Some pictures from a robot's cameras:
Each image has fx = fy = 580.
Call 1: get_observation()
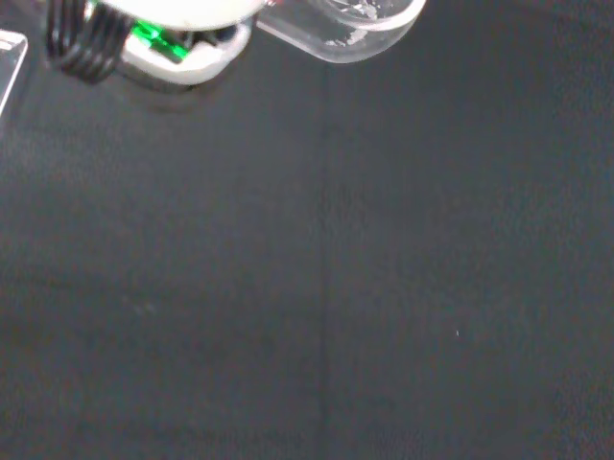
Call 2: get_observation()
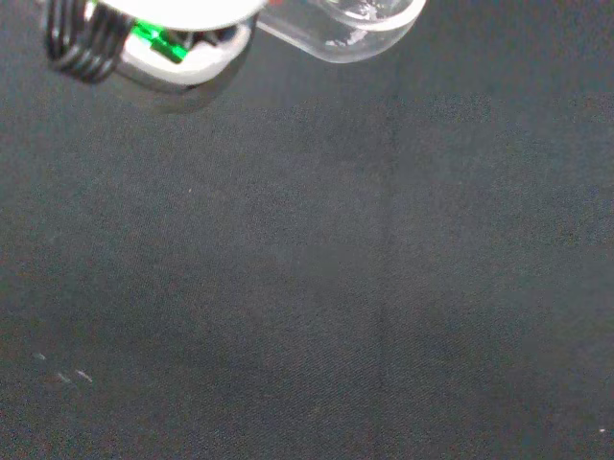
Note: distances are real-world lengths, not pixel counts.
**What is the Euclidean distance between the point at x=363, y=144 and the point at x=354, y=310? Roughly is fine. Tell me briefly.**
I'd say 74 mm.

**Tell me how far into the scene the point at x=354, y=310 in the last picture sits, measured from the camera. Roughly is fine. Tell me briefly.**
Around 216 mm.

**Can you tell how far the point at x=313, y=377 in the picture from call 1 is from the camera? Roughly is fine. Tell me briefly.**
That's 320 mm.

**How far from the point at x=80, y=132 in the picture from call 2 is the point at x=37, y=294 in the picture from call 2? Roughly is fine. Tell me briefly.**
Just about 65 mm.

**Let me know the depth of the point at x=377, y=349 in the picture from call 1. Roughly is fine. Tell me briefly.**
Estimated at 339 mm.

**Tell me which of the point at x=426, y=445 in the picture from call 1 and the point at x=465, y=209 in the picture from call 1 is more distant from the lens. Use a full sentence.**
The point at x=465, y=209 in the picture from call 1 is the more distant one.

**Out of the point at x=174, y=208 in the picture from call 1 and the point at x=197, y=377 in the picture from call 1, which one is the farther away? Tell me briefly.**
It's the point at x=174, y=208 in the picture from call 1.

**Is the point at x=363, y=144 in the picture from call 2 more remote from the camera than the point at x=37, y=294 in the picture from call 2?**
Yes.

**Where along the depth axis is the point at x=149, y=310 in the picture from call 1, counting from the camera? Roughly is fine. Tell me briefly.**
316 mm, roughly.

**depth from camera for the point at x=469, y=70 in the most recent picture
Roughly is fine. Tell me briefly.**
About 278 mm.

